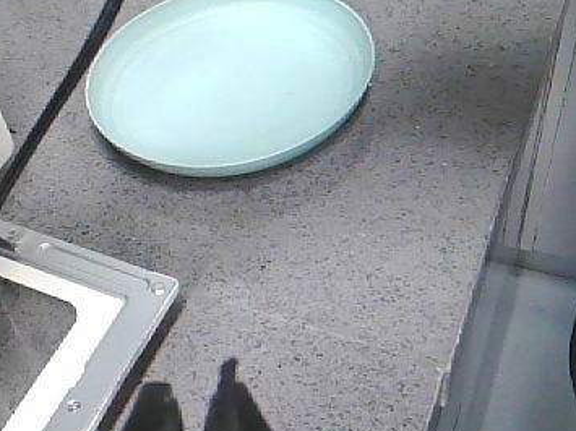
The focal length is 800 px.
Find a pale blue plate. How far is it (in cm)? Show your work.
Location: (229, 80)
Edges: (91, 114), (371, 44)
Size in the image = √((371 - 91)² + (114 - 44)²) = 289 px
Real size ≈ 19.4 cm
Depth = focal length × real size / size in the image = 800 × 19.4 / 289 = 53.7 cm
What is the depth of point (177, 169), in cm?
49.7
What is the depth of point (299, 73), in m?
0.559
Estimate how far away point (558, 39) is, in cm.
56.0
